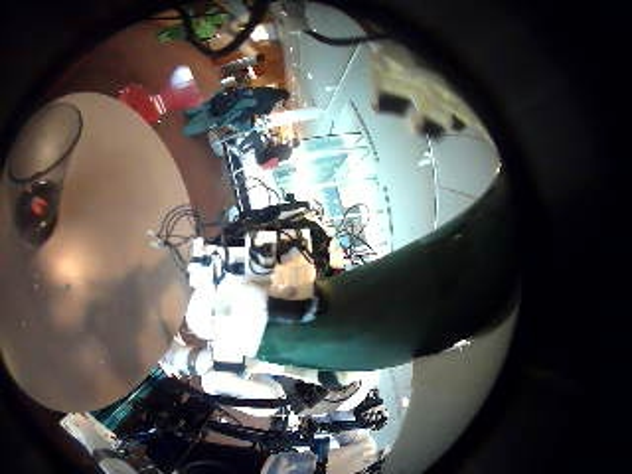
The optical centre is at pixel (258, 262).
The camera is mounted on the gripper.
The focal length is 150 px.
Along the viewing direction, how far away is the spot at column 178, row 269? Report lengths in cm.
48.8 centimeters
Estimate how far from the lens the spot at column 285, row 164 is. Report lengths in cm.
325.9 centimeters
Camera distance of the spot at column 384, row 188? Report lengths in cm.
233.8 centimeters
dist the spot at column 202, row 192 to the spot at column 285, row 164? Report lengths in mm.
2446 millimeters
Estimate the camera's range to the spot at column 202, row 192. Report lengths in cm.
196.9 centimeters
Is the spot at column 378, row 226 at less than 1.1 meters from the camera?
nope
